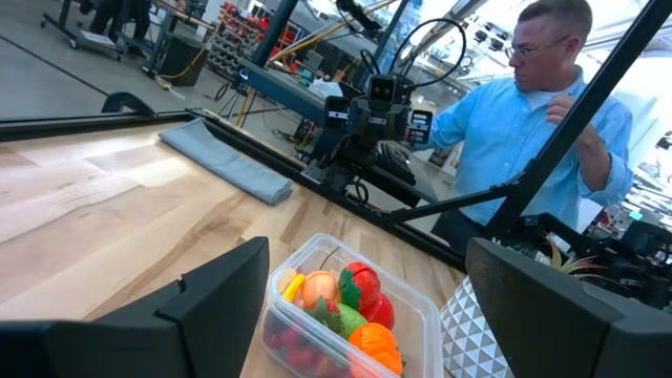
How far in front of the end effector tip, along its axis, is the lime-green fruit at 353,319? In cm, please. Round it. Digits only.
17
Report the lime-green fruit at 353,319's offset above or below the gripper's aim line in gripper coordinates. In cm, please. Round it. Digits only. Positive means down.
17
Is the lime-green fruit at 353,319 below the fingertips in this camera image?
Yep.
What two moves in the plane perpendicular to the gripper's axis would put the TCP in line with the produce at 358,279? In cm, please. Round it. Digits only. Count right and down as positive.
1, 15
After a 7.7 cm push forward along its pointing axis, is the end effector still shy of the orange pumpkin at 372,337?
Yep.
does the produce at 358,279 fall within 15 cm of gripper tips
Nope.
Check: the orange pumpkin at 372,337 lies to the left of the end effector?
Nope.
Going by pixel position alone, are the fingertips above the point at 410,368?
Yep.
